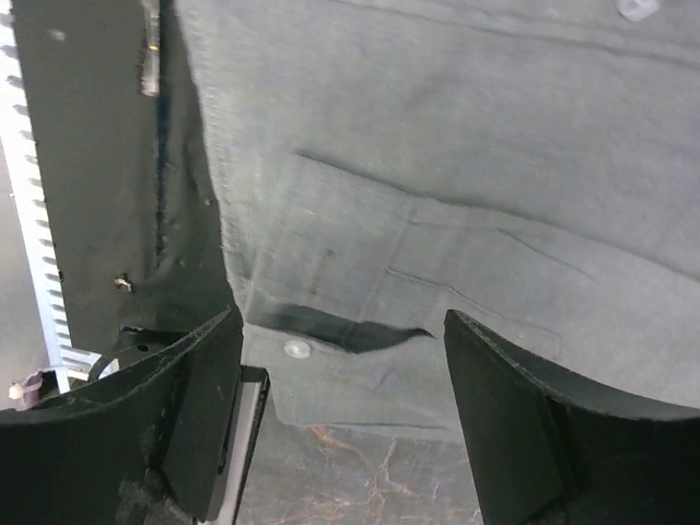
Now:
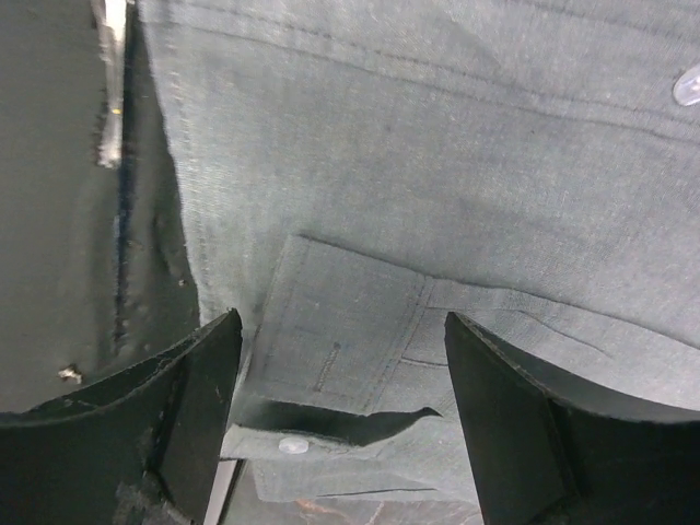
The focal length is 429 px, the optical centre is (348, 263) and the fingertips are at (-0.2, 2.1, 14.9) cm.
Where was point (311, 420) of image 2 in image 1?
[310, 320]
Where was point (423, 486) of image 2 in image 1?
[430, 422]
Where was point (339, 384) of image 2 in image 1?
[333, 289]
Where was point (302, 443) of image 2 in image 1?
[304, 347]
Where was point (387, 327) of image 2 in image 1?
[374, 239]
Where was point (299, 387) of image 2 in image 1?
[298, 288]
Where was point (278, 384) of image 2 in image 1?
[280, 284]
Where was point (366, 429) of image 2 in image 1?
[361, 337]
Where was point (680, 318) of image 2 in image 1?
[666, 243]
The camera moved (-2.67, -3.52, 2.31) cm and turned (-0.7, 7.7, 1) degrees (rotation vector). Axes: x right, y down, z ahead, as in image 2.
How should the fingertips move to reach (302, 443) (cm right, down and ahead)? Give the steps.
Match in image 1: (304, 347)
Lens distortion: small
With the camera's turn undone = (304, 347) rotated by (0.7, -7.7, -1) degrees = (246, 345)
Shift in y = 345 - 443 = -98 px
Pixels from centre = 345 - 263 = 82 px
Depth = (focal length × move down - pixels from centre × move ahead) / shift = (429 × (-3.52) - 82 × 2.31) / (-98) = (-1510.08 - 189.42) / (-98) = -1699.5 / (-98) = 17.3 cm
Right of the camera = (x - centre x) × depth / focal length = (302 - 348) × 17.3 / 429 = -1.9 cm
Down from the camera = (y - centre y) × depth / focal length = (443 - 263) × 17.3 / 429 = 7.3 cm
Offset = (right, down, depth) - fingertips = (-1.9, 7.3, 17.3) - (-0.2, 2.1, 14.9) = (-1.7, 5.2, 2.4) cm
Would closing now pinch that exact spot? no
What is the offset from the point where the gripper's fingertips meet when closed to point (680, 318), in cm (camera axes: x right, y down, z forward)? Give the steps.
Match in image 1: (666, 243)
Lens distortion: small
With the camera's turn undone = (666, 243) rotated by (0.7, -7.7, -1) degrees = (584, 235)
Shift in x = 584 - 680 = -96 px
Pixels from centre = 584 - 348 = 236 px
Depth = (focal length × move right - pixels from centre × move ahead) / shift = (429 × (-2.67) - 236 × 2.31) / (-96) = (-1145.43 - 545.16) / (-96) = -1690.59 / (-96) = 17.6 cm
Right of the camera ≈ 13.8 cm
Down from the camera ≈ 2.3 cm
Offset = (right, down, depth) - fingertips = (13.8, 2.3, 17.6) - (-0.2, 2.1, 14.9) = (14.0, 0.2, 2.7) cm
Would closing now pinch that exact spot? no
